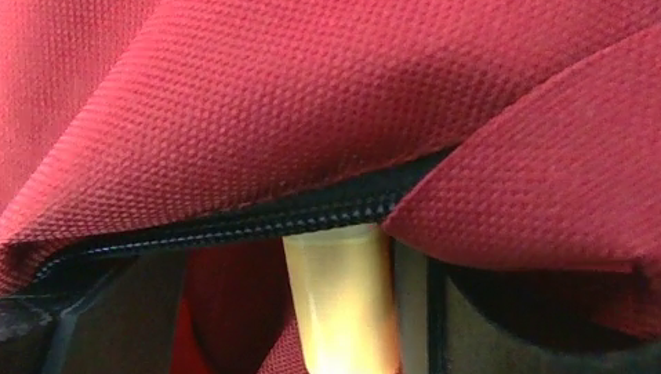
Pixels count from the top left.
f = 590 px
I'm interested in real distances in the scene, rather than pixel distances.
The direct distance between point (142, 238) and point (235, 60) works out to 34 mm.
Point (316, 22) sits 83 mm from the camera.
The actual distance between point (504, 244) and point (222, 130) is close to 43 mm.
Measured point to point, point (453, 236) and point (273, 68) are 35 mm apart.
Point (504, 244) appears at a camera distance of 87 mm.
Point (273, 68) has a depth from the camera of 82 mm.
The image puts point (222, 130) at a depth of 83 mm.
